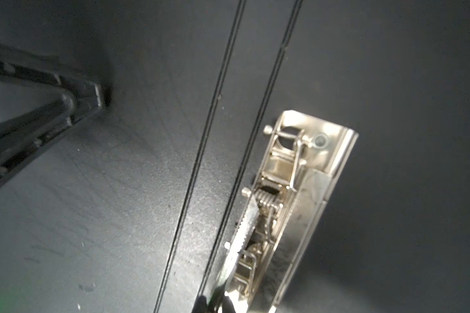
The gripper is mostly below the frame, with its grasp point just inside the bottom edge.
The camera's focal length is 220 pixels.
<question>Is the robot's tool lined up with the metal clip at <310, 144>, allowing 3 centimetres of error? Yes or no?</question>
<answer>no</answer>
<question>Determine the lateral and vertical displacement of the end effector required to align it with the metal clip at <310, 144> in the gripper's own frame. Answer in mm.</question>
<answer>38 millimetres right, 63 millimetres up</answer>
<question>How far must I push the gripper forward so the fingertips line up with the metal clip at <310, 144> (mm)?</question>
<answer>approximately 19 millimetres</answer>
